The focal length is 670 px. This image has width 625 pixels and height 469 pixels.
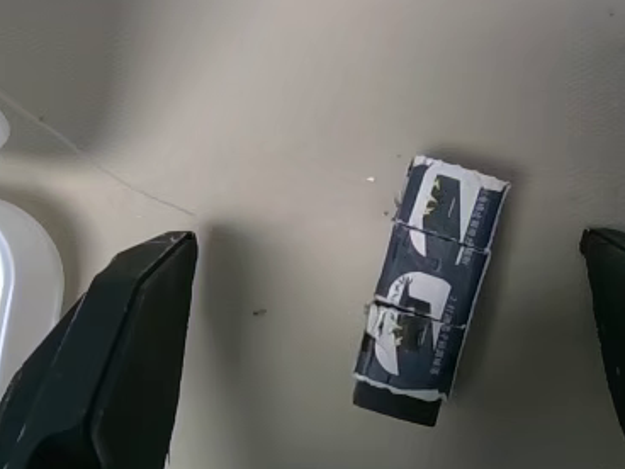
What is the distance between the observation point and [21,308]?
124 mm

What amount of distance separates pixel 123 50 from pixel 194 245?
42mm

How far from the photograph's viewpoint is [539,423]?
0.381 ft

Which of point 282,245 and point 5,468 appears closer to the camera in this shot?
point 5,468

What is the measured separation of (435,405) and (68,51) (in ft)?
0.313

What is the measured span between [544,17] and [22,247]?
0.104 meters

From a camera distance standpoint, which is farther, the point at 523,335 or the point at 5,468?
the point at 523,335

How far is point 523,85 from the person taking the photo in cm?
11.9

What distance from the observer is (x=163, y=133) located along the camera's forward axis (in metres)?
0.128

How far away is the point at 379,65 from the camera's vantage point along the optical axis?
122mm

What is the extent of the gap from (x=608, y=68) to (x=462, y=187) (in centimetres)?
3.7

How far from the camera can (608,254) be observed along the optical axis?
108mm

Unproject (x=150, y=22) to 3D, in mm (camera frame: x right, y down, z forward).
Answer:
(-31, -41, 129)

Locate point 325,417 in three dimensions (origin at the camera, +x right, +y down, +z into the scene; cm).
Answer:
(0.2, 3.3, 12.1)

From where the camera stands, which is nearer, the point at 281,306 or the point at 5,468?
the point at 5,468

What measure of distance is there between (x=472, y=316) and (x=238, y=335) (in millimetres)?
43

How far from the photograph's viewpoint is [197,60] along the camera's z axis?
12.7 cm

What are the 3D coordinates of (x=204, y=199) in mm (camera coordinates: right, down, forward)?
(-20, -7, 126)

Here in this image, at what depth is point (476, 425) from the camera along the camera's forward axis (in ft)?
0.386

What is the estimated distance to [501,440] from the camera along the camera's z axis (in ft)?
0.383

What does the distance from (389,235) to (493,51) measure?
1.51 inches
